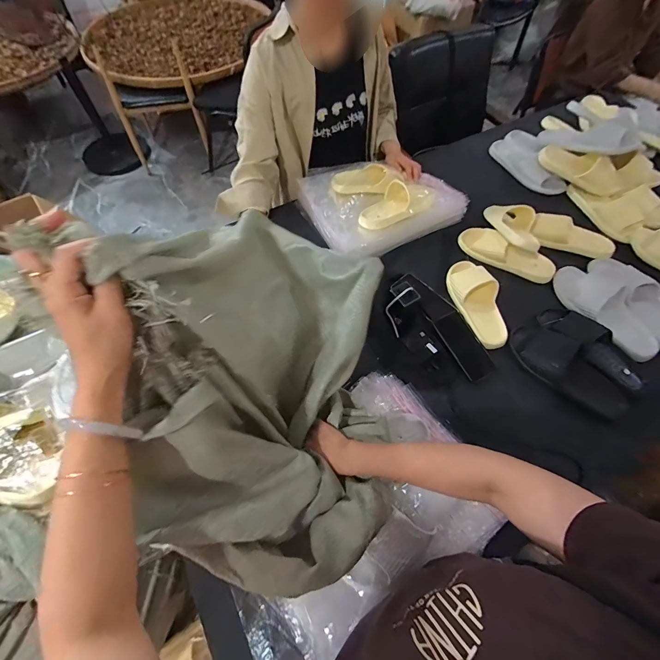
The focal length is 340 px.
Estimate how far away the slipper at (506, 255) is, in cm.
87.8
